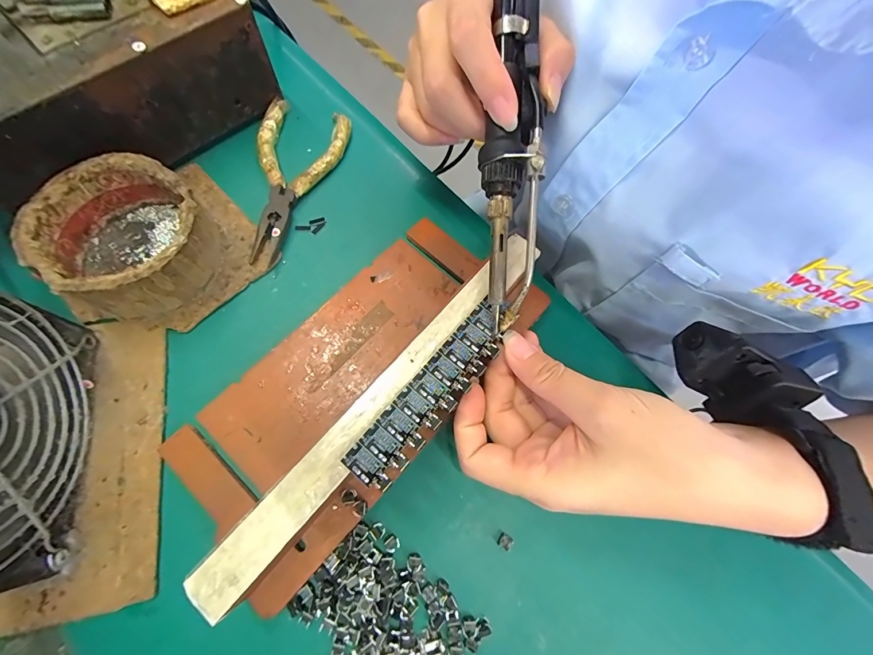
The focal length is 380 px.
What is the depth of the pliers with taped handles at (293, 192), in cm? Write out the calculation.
Edges: (288, 105), (249, 262)
Actual size ≈ 11.0 cm
Size in pixels = √((288 − 249)² + (262 − 105)²) = 162 px
Distance from the camera = focal length × actual size / size in pixels = 380 × 11.0 / 162 = 25.8 cm
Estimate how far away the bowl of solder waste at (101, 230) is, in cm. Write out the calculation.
Edges: (10, 235), (221, 236)
Actual size ≈ 11.9 cm
Size in pixels = √((221 − 10)² + (236 − 235)²) = 211 px
Distance from the camera = focal length × actual size / size in pixels = 380 × 11.9 / 211 = 21.4 cm
